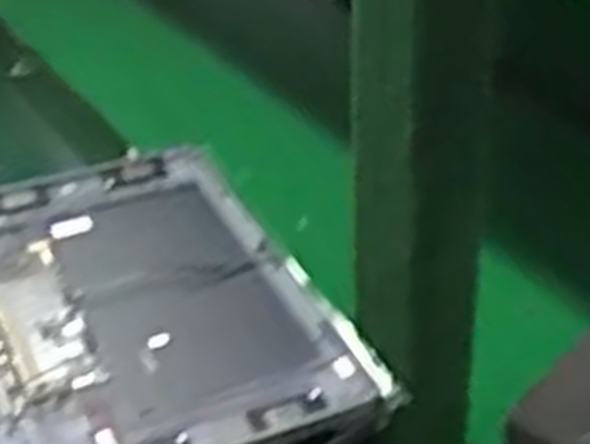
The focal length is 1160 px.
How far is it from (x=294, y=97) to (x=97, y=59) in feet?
0.820

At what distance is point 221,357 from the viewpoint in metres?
0.553

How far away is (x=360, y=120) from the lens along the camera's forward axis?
1.553 feet

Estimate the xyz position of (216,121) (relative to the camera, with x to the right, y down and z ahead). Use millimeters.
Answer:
(-92, -118, 1357)

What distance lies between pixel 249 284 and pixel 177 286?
1.47 inches

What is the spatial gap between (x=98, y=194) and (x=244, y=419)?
0.212 metres

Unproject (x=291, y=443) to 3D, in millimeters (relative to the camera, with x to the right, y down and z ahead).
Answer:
(-2, 96, 509)

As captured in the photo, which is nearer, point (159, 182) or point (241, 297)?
point (241, 297)

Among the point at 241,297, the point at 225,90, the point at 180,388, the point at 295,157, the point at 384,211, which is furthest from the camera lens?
the point at 225,90

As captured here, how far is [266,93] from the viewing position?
1.332 metres

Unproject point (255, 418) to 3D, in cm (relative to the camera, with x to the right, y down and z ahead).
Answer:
(-1.7, 8.5, 51.1)

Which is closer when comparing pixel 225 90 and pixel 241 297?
pixel 241 297

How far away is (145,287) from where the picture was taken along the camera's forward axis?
0.601 meters

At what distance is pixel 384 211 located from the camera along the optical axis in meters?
0.487

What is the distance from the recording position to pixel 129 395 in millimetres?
531

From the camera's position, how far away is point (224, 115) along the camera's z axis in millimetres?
1353

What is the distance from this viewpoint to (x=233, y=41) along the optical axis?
51.68 inches

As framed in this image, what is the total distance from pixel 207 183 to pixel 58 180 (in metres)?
0.087

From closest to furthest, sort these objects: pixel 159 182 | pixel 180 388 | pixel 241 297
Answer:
pixel 180 388 → pixel 241 297 → pixel 159 182

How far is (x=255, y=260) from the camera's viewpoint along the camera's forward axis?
2.028 feet

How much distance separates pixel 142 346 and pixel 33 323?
0.057m

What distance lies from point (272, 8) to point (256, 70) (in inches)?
3.25

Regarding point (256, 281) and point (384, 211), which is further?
point (256, 281)
